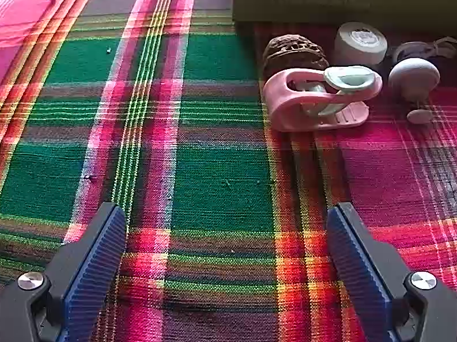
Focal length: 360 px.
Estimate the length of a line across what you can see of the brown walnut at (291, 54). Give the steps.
Actual span ≈ 2.8 cm
Edges: (262, 60), (322, 48)
Span in the image = √((322 - 262)² + (60 - 48)²) = 61 px
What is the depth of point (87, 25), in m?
0.206
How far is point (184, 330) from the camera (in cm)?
9.8
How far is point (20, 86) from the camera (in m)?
0.171
